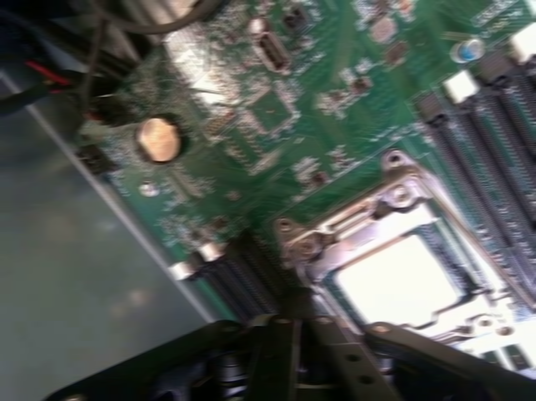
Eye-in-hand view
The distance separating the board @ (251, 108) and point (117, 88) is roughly 6.4 cm.
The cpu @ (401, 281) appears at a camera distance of 14.1 cm.
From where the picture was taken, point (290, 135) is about 13.8 cm away.
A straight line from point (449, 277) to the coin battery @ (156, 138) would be 14.0 cm long.
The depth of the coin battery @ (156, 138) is 14.7 cm.
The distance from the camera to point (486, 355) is 15.3 cm.
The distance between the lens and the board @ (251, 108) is 13.8 cm.
